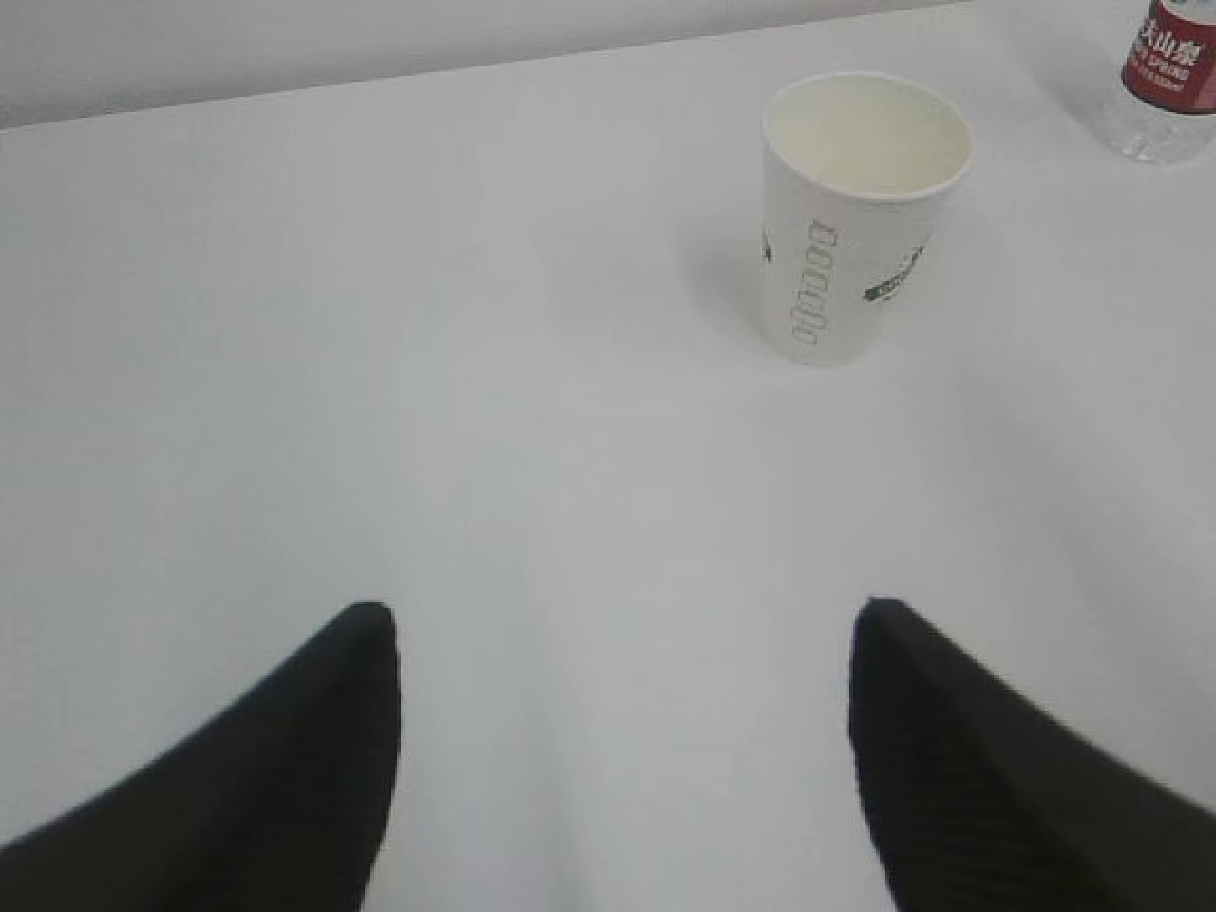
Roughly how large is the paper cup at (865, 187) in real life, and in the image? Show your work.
True size ≈ 12.7 cm
Edges: (863, 351), (868, 75)
Apparent size = √((868 − 863)² + (351 − 75)²) = 276 px
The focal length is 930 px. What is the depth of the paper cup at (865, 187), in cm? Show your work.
Depth = focal length × true size / apparent size = 930 × 12.7 / 276 = 42.8 cm
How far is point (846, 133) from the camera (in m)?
0.435
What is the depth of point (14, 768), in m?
0.352
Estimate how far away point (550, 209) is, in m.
0.549
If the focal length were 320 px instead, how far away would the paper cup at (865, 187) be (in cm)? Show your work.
Depth = focal length × true size / apparent size = 320 × 12.7 / 276 = 14.7 cm
